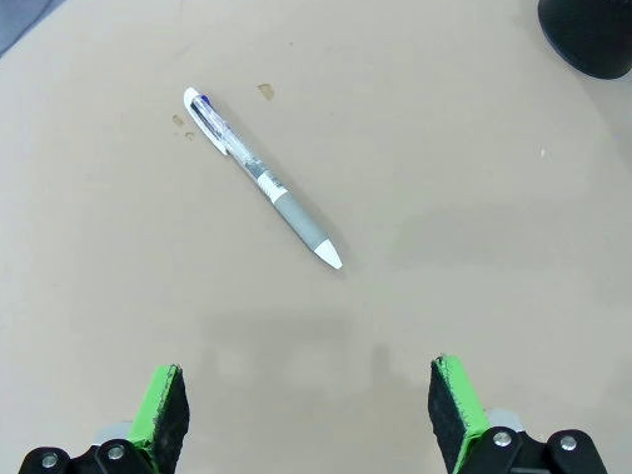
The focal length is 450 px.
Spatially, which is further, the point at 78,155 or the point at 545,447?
the point at 78,155

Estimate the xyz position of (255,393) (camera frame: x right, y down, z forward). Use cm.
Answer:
(-3.2, 8.5, 23.5)

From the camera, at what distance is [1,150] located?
278 millimetres

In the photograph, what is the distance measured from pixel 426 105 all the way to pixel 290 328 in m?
0.15

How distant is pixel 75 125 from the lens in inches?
10.75

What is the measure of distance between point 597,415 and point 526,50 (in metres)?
0.23

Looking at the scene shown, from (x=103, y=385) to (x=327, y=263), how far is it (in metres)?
0.15

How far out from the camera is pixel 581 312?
0.23m

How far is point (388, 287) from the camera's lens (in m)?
0.24

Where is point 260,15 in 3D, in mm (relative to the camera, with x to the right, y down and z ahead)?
(-35, -145, 272)

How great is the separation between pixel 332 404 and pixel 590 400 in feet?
0.49

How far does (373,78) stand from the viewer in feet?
0.85

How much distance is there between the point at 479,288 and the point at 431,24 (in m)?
0.17

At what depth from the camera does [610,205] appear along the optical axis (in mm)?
232

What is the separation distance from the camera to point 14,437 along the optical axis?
0.799ft

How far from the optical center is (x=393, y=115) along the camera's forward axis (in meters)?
0.25

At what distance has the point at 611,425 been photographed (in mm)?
212

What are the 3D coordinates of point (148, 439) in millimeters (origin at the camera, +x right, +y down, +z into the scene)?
(-40, 48, 96)

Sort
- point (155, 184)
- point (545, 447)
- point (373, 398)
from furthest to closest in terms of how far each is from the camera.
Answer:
point (155, 184)
point (373, 398)
point (545, 447)

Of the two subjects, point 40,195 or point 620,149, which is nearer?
point 620,149

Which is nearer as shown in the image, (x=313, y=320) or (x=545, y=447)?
(x=545, y=447)

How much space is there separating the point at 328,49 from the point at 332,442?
0.23 metres

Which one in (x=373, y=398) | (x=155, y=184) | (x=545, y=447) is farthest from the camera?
(x=155, y=184)
